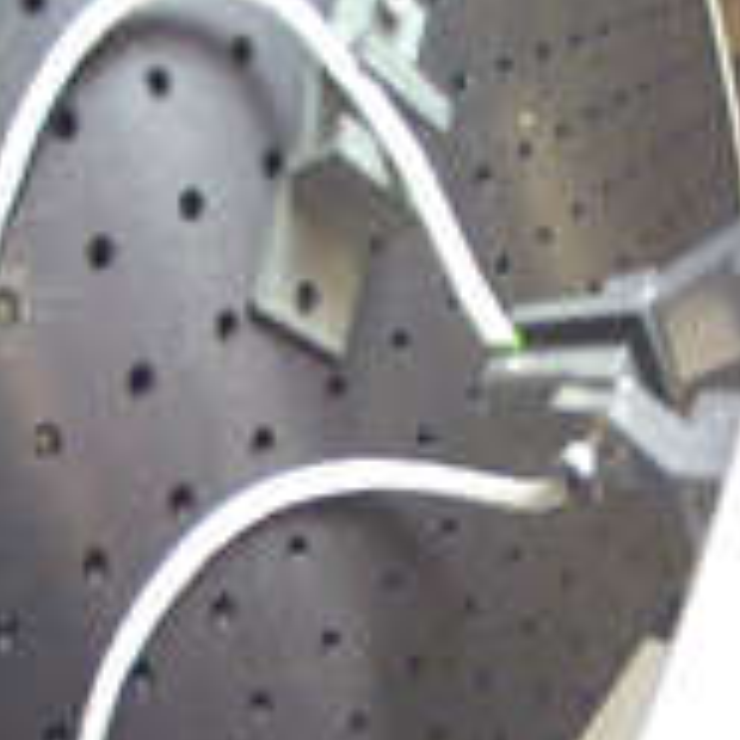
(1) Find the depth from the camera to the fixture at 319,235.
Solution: 6.7 inches.
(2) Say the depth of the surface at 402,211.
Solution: 6.2 inches.
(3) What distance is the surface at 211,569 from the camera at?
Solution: 6.2 inches.
